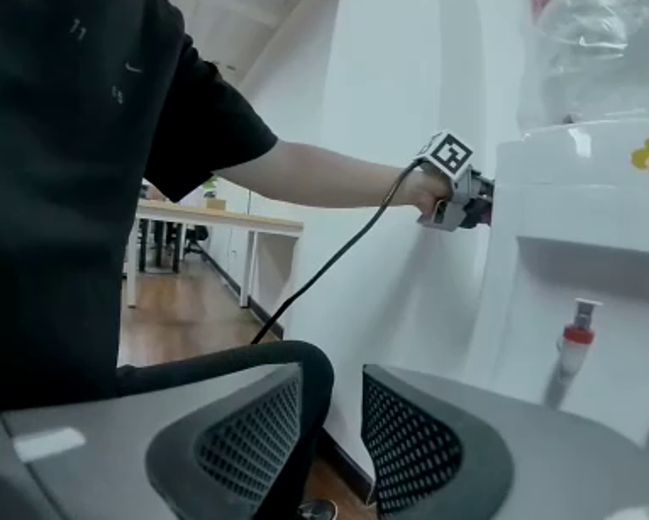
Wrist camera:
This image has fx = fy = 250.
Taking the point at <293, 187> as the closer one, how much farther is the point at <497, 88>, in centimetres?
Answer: 15.5
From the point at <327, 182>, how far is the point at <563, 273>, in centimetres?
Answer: 31.6
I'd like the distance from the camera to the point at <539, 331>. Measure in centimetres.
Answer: 18.9
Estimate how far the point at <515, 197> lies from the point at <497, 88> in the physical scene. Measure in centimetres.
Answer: 61.8
